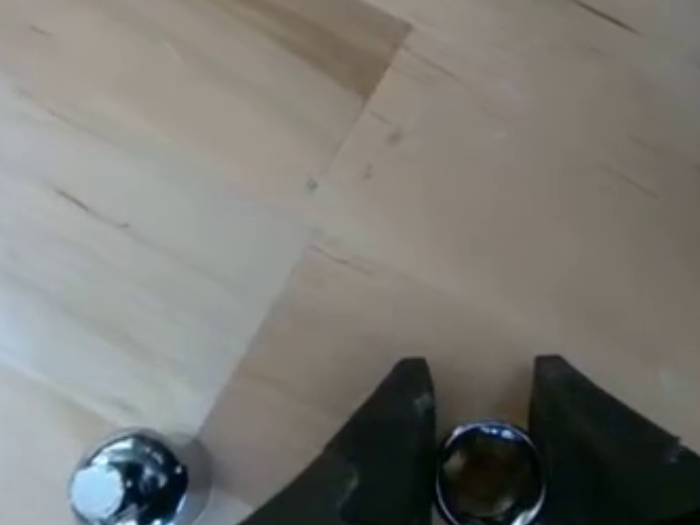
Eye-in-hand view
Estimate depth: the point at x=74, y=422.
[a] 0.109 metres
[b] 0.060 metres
a
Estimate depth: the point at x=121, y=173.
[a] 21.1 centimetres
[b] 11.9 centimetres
b
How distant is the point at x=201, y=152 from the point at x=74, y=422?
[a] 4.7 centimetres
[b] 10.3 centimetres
a
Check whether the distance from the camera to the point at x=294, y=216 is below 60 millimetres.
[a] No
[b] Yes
a
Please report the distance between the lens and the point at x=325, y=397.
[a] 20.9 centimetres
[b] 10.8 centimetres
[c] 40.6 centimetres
b
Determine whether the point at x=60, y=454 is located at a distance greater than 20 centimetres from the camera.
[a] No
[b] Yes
a
